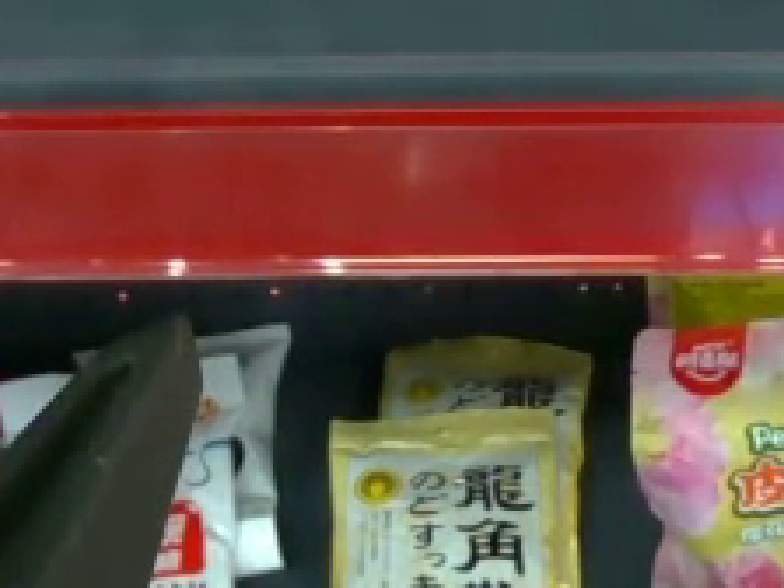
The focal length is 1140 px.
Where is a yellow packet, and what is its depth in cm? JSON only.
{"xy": [446, 481], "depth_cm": 67.1}
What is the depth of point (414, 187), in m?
0.269
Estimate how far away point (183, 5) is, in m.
0.285
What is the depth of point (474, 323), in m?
0.780
